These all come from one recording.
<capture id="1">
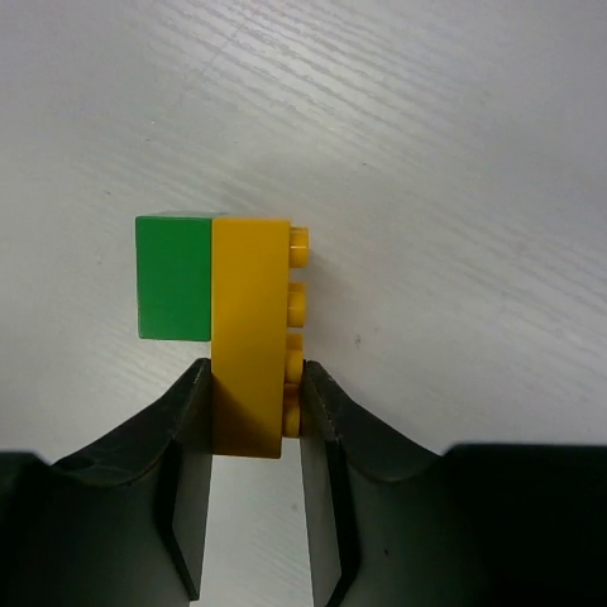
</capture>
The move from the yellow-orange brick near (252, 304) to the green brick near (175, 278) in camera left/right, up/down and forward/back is 0.8 inches to the left, 0.2 inches up and 0.1 inches forward.
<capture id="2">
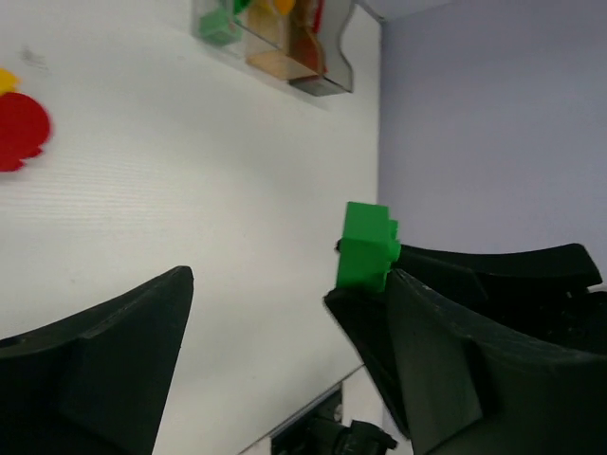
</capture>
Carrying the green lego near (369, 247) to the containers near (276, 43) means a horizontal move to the left in the frame.
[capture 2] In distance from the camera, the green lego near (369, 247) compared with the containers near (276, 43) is closer.
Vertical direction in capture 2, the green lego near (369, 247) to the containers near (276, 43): up.
